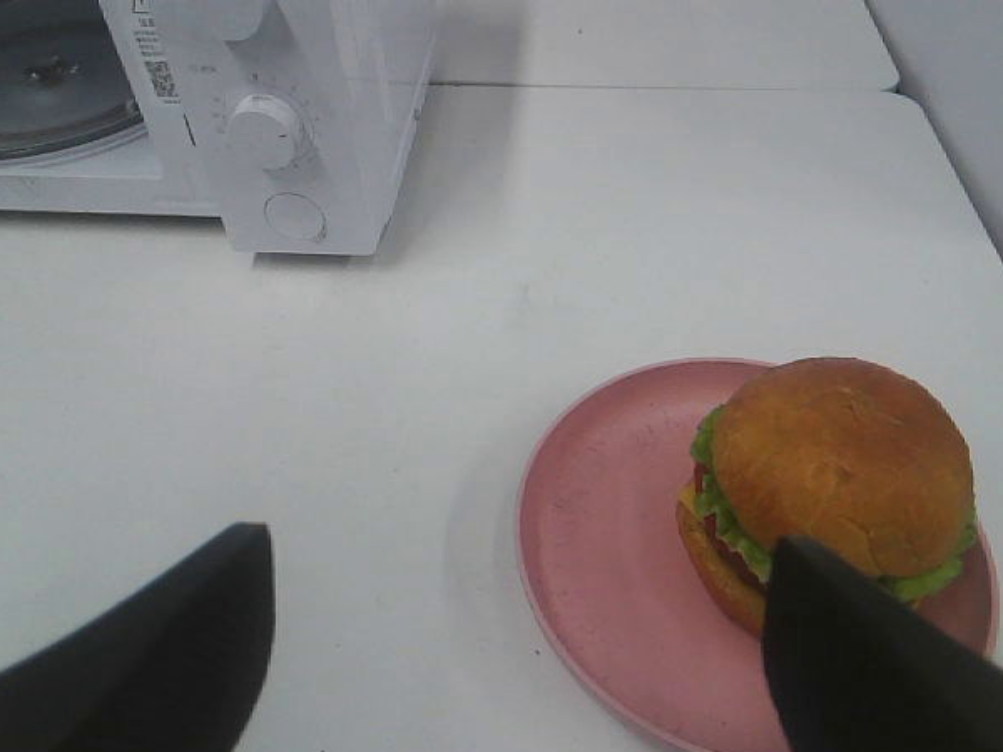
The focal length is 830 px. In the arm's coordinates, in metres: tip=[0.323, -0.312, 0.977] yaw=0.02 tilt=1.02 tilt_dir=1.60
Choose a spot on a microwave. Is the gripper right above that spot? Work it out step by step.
Microwave: at (264, 116)
Where the gripper would land: below the picture
Offset right in the picture ~ -0.136 m
Offset up in the picture ~ 0.323 m
Picture right, in the arm's axes = (cos(yaw), sin(yaw)) = (cos(0.02), sin(0.02)) = (1.000, 0.020)
Picture up, in the arm's axes = (-sin(yaw), cos(yaw)) = (-0.020, 1.000)
Move = offset right * picture right + offset up * picture up = -0.136 * (1.000, 0.020) + 0.323 * (-0.020, 1.000) = (-0.142, 0.320) m
Goal = tip + move = (0.323, -0.312) + (-0.142, 0.320) = (0.181, 0.008) m
Distance to move = sqrt((-0.142)**2 + 0.320**2) = 0.350 m
Lined up (within 0.02 m)? 0.350 >= 0.02, so no
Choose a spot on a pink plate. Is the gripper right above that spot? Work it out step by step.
Pink plate: at (624, 609)
Where the gripper would land: below the picture
Offset right in the picture ~ 0.037 m
Offset up in the picture ~ 0.096 m
Picture right, in the arm's axes = (cos(yaw), sin(yaw)) = (cos(0.02), sin(0.02)) = (1.000, 0.020)
Picture up, in the arm's axes = (-sin(yaw), cos(yaw)) = (-0.020, 1.000)
Move = offset right * picture right + offset up * picture up = 0.037 * (1.000, 0.020) + 0.096 * (-0.020, 1.000) = (0.035, 0.097) m
Goal = tip + move = (0.323, -0.312) + (0.035, 0.097) = (0.358, -0.215) m
Distance to move = sqrt(0.035**2 + 0.097**2) = 0.103 m
Lined up (within 0.02 m)? 0.103 >= 0.02, so no
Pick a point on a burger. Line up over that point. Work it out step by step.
Burger: at (828, 450)
Where the gripper would land: below the picture
Offset right in the picture ~ 0.102 m
Offset up in the picture ~ 0.118 m
Picture right, in the arm's axes = (cos(yaw), sin(yaw)) = (cos(0.02), sin(0.02)) = (1.000, 0.020)
Picture up, in the arm's axes = (-sin(yaw), cos(yaw)) = (-0.020, 1.000)
Move = offset right * picture right + offset up * picture up = 0.102 * (1.000, 0.020) + 0.118 * (-0.020, 1.000) = (0.100, 0.120) m
Goal = tip + move = (0.323, -0.312) + (0.100, 0.120) = (0.423, -0.192) m
Distance to move = sqrt(0.100**2 + 0.120**2) = 0.156 m
Lined up before moving (within 0.02 m)? 0.156 >= 0.02, so no
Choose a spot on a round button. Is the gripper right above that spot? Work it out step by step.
Round button: at (293, 216)
Where the gripper would land: below the picture
Offset right in the picture ~ -0.136 m
Offset up in the picture ~ 0.322 m
Picture right, in the arm's axes = (cos(yaw), sin(yaw)) = (cos(0.02), sin(0.02)) = (1.000, 0.020)
Picture up, in the arm's axes = (-sin(yaw), cos(yaw)) = (-0.020, 1.000)
Move = offset right * picture right + offset up * picture up = -0.136 * (1.000, 0.020) + 0.322 * (-0.020, 1.000) = (-0.142, 0.319) m
Goal = tip + move = (0.323, -0.312) + (-0.142, 0.319) = (0.181, 0.007) m
Distance to move = sqrt((-0.142)**2 + 0.319**2) = 0.349 m
Lined up (within 0.02 m)? 0.349 >= 0.02, so no
